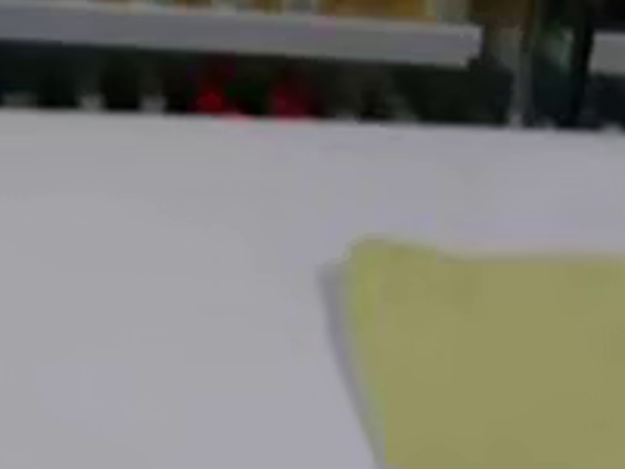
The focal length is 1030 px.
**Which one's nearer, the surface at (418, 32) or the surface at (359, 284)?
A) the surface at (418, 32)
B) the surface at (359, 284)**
B) the surface at (359, 284)

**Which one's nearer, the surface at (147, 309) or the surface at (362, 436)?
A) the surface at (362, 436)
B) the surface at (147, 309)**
A) the surface at (362, 436)

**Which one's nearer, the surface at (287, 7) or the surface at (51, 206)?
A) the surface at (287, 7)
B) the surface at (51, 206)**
B) the surface at (51, 206)

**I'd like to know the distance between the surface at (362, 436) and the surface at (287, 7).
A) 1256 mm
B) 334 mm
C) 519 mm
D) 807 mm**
D) 807 mm

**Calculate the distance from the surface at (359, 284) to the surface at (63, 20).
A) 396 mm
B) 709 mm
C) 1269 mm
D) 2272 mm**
B) 709 mm

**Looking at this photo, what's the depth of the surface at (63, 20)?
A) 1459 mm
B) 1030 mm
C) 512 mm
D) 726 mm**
B) 1030 mm

